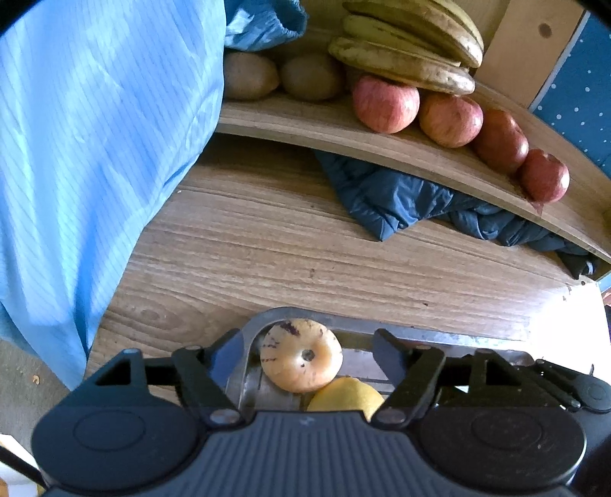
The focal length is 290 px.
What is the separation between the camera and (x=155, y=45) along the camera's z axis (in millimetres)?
131

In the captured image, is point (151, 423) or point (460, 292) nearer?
point (151, 423)

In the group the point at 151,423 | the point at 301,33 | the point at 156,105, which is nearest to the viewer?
the point at 151,423

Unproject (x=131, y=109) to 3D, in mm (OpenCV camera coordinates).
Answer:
(-123, -110, 148)

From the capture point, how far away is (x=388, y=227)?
26.3 cm

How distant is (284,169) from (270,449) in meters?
0.275

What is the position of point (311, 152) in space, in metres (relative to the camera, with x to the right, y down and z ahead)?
(0.003, -0.128, 0.300)

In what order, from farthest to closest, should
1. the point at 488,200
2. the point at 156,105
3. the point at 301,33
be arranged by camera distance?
the point at 488,200, the point at 301,33, the point at 156,105

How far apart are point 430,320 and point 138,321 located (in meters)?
0.251

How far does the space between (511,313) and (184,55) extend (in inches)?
15.35

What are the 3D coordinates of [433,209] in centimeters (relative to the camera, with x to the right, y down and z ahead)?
(12.8, -5.9, 27.0)

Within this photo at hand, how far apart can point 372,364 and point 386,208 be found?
0.141m

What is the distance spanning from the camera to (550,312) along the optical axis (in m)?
0.267

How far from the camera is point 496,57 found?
0.638ft

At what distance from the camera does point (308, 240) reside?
0.835 feet

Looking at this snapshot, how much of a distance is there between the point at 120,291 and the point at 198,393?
0.187 meters

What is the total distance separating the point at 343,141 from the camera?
0.228m

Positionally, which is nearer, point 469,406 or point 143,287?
point 469,406

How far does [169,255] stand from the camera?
0.741ft

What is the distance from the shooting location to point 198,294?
216 millimetres

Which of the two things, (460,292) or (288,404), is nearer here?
(288,404)

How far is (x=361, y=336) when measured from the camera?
0.695 ft

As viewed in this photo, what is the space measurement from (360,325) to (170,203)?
206 millimetres
